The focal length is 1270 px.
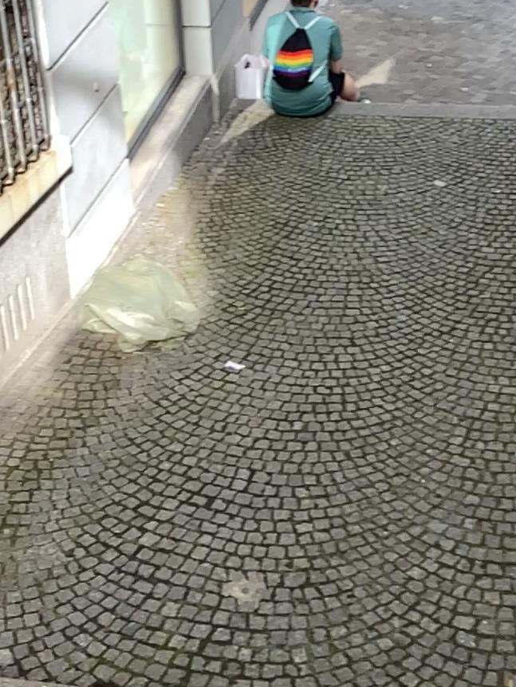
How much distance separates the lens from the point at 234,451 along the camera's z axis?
497 cm

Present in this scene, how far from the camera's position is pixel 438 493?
15.5 feet

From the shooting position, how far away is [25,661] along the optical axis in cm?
402

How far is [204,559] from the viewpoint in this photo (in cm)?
445

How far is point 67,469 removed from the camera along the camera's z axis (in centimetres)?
488

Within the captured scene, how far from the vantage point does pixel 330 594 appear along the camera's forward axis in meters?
4.30
